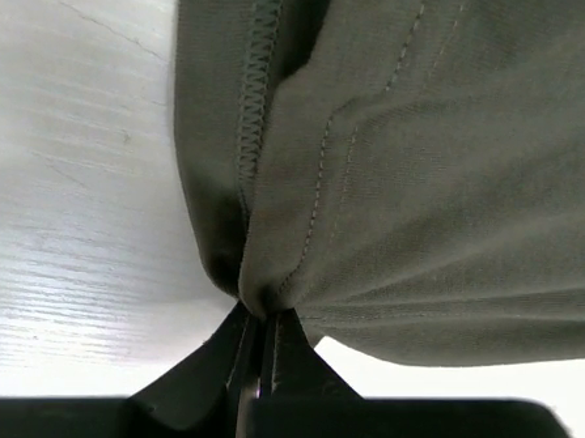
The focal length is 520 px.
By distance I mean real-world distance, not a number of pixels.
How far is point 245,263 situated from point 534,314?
0.363 ft

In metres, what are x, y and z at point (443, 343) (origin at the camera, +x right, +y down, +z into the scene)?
(0.056, 0.046, 0.189)

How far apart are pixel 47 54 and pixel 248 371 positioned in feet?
0.22

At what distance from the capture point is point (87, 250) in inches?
5.12

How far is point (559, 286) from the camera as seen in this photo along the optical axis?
0.17 metres

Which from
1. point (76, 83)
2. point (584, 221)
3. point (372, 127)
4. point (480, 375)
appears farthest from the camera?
point (480, 375)

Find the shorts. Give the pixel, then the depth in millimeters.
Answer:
(452, 147), 124 millimeters

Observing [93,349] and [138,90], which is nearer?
[138,90]

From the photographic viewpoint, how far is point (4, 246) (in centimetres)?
12.3

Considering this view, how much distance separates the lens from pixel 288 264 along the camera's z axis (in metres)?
0.14

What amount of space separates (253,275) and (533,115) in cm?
7.8

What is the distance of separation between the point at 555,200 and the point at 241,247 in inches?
3.44

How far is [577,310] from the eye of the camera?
181mm

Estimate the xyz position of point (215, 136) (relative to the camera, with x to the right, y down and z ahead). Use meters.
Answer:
(-0.017, -0.018, 0.112)

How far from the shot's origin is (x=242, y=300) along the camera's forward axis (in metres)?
0.14

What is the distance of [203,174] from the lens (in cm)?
11.8

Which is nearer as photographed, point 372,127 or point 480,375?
point 372,127

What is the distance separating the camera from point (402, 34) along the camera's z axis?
0.10 m
